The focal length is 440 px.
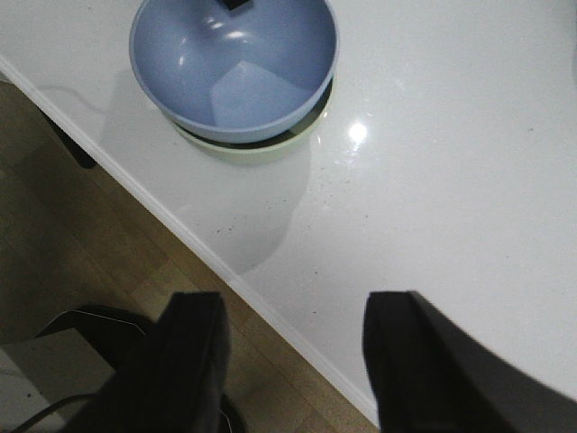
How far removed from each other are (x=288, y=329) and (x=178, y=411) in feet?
0.827

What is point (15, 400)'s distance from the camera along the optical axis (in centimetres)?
62.2

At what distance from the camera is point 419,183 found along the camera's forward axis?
36.5 cm

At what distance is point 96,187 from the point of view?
1.201 metres

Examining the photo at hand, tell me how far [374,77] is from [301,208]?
0.481 ft

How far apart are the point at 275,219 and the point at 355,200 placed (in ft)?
0.219

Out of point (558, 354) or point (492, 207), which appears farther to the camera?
point (492, 207)

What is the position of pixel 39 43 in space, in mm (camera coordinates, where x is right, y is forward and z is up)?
(-220, 399, 145)

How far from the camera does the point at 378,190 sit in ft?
1.182

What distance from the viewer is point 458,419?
0.239ft

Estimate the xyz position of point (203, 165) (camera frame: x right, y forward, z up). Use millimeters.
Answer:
(-67, 362, 33)

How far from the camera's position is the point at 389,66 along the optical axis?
0.409 m

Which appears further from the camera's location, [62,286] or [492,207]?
[62,286]

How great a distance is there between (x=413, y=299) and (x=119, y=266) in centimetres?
112.3

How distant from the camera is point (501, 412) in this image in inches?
2.59

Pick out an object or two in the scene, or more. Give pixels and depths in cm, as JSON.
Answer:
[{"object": "stacked blue bowl", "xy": [235, 63], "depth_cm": 36.9}]

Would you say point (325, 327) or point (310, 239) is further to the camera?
point (310, 239)

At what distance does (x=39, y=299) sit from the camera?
1.084m
